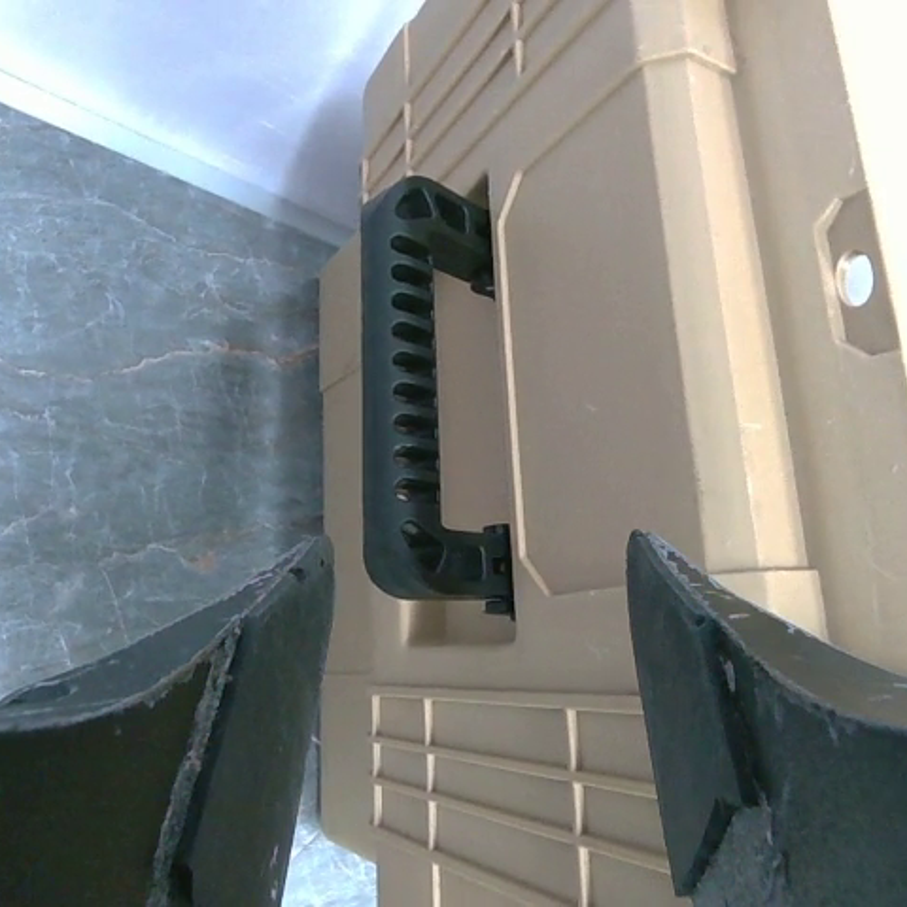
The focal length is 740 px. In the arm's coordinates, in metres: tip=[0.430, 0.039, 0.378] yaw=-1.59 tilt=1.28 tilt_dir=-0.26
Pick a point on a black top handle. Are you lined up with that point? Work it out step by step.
Black top handle: at (422, 231)
Spot straight below the gripper: (96, 656)
Error right in the picture ~ 0.020 m
Error up in the picture ~ 0.118 m
Picture right, in the arm's axes = (cos(yaw), sin(yaw)) = (cos(-1.59), sin(-1.59)) = (-0.019, -1.000)
Picture up, in the arm's axes = (-sin(yaw), cos(yaw)) = (1.000, -0.019)
Move = error right * picture right + error up * picture up = 0.020 * (-0.019, -1.000) + 0.118 * (1.000, -0.019) = (0.118, -0.022) m
New position = tip + move = (0.430, 0.039) + (0.118, -0.022) = (0.548, 0.017) m
Length of the move = sqrt(0.118**2 + (-0.022)**2) = 0.120 m
Lined up (within 0.02 m)? 0.120 >= 0.02, so no
